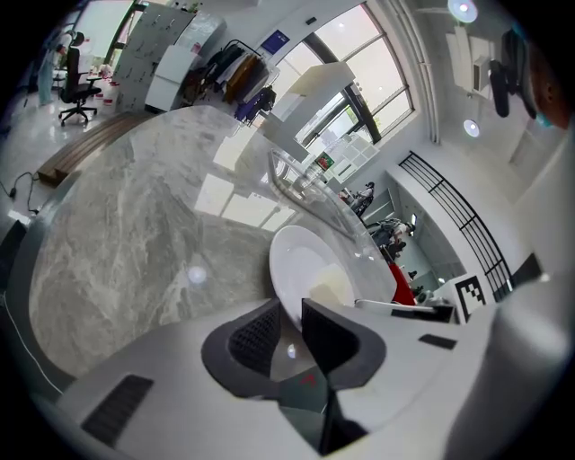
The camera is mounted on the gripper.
estimated depth of the plate at (296, 265):
0.5 ft
camera depth of the surface at (397, 139):
10.3 ft
farthest of the surface at (172, 185) and the surface at (351, 114):
The surface at (351, 114)
the surface at (289, 161) camera distance:
1.5 ft
deeper object, the surface at (360, 129) vs the surface at (186, 120):
The surface at (360, 129)
the plate at (296, 265)–the surface at (351, 114) distance:
14.1 ft
